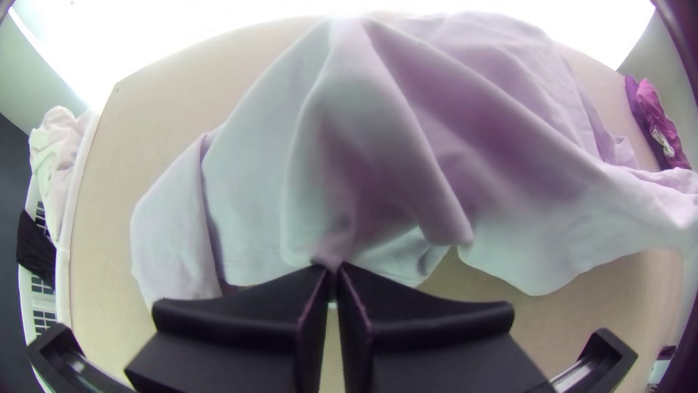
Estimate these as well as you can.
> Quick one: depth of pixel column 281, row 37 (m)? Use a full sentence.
The camera is separated from pixel column 281, row 37 by 0.236 meters.
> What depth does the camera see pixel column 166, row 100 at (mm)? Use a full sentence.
From the lens, pixel column 166, row 100 is about 224 millimeters away.
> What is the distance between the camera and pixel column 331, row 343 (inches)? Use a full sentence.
Pixel column 331, row 343 sits 5.6 inches from the camera.
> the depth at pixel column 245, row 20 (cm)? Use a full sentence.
From the lens, pixel column 245, row 20 is about 30.9 centimeters away.
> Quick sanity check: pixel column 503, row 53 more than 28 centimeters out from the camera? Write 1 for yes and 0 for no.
0
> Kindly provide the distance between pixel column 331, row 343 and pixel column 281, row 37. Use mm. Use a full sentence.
The straight-line distance between pixel column 331, row 343 and pixel column 281, row 37 is 297 millimeters.
